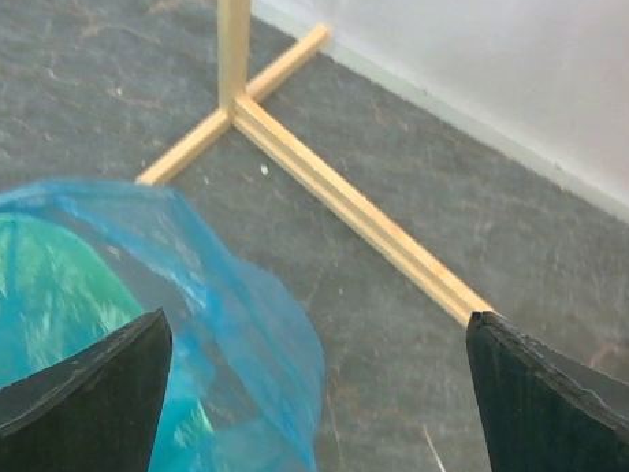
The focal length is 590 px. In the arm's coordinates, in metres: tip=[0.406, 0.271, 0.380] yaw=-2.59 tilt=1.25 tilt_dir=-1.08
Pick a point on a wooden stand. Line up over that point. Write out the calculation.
Wooden stand: pixel (239, 112)
Spot straight below the gripper: (245, 429)
Error right in the image: about -0.019 m
Error up in the image: about 0.275 m
Image right, in the arm's axes = (cos(yaw), sin(yaw)) = (cos(-2.59), sin(-2.59)) = (-0.852, -0.524)
Image up, in the arm's axes = (-sin(yaw), cos(yaw)) = (0.524, -0.852)
Move = error right * image right + error up * image up = -0.019 * (-0.852, -0.524) + 0.275 * (0.524, -0.852) = (0.160, -0.224) m
New position = tip + move = (0.406, 0.271) + (0.160, -0.224) = (0.566, 0.047) m
Length of the move = sqrt(0.160^2 + (-0.224)^2) = 0.275 m
Lined up before moving (within 0.02 m)? 0.275 >= 0.02, so no
